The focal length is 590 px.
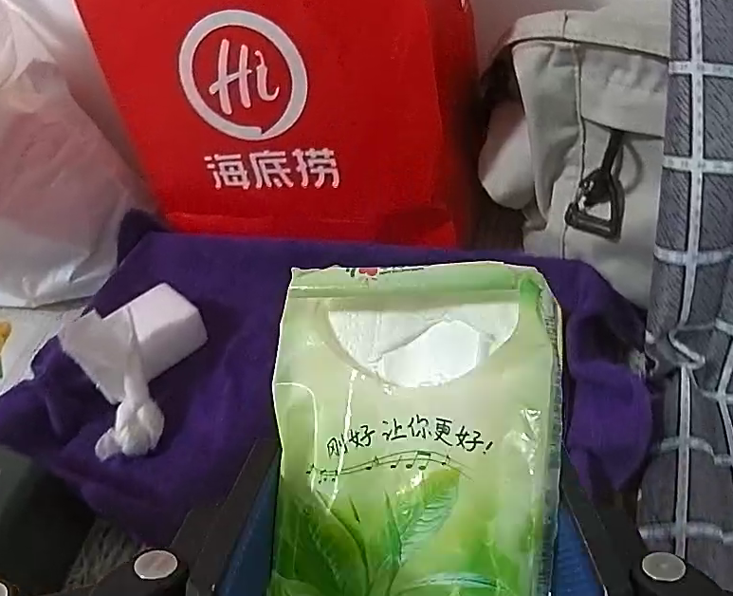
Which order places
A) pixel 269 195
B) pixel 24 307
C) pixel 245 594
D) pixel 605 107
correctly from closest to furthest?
pixel 245 594 → pixel 605 107 → pixel 269 195 → pixel 24 307

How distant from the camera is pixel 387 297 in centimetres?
11.2

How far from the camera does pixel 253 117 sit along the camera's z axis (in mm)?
339

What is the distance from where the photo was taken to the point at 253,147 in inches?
13.95

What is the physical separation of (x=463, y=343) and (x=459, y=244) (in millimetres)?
273

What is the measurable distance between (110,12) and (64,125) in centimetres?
11.8

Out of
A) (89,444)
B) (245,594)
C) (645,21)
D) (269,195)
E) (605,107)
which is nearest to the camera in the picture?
(245,594)

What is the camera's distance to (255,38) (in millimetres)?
300

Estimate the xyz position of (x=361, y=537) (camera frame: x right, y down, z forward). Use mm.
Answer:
(-1, 42, 97)

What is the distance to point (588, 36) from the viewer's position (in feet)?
0.855

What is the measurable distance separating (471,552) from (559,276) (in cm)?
26.1

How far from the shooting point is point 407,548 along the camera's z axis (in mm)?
94

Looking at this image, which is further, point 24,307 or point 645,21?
point 24,307

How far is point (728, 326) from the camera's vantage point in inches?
9.84

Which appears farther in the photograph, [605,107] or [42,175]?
[42,175]

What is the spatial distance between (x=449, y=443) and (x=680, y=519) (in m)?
0.180

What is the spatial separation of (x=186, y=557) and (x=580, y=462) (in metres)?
0.206

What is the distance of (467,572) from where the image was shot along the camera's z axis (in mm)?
90

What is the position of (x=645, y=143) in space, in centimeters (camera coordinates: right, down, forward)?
(14.7, -8.3, 27.9)

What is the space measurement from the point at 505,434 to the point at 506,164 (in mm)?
275

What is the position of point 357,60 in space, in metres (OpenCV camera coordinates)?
(-0.007, -0.128, 0.297)

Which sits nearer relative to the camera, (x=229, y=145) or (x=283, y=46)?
(x=283, y=46)

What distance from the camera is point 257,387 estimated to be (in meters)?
0.350
